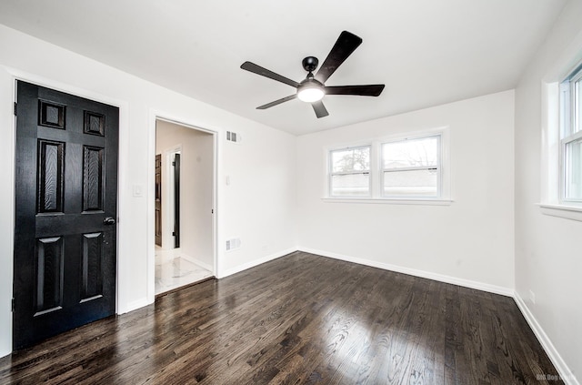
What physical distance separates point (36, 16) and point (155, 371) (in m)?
2.68

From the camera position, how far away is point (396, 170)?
3529mm

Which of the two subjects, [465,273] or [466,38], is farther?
[465,273]

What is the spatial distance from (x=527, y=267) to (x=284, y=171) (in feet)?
11.8

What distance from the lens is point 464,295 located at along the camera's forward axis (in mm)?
2676

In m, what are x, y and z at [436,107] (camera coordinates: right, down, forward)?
(2.11, -1.22, 3.14)

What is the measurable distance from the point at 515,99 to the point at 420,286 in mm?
2575

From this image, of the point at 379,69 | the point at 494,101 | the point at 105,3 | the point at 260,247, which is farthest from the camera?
the point at 260,247

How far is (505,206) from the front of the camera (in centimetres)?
271

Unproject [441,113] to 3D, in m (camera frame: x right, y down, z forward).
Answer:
(2.15, -1.13, 3.10)

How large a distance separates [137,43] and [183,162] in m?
2.33

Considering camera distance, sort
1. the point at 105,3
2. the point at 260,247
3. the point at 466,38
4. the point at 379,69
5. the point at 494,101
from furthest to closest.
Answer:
the point at 260,247 → the point at 494,101 → the point at 379,69 → the point at 466,38 → the point at 105,3

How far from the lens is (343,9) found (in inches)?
59.1

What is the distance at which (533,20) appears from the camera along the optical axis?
1.59 metres

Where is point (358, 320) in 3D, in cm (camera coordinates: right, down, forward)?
(67, 127, 216)

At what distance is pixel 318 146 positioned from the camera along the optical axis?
445 cm

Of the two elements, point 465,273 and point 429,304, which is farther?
point 465,273

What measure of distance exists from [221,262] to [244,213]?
33.0 inches

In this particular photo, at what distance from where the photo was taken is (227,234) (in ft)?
11.0

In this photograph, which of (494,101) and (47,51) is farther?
(494,101)

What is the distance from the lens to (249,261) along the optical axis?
12.1ft

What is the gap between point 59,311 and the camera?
191 centimetres

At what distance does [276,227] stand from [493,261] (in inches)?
127
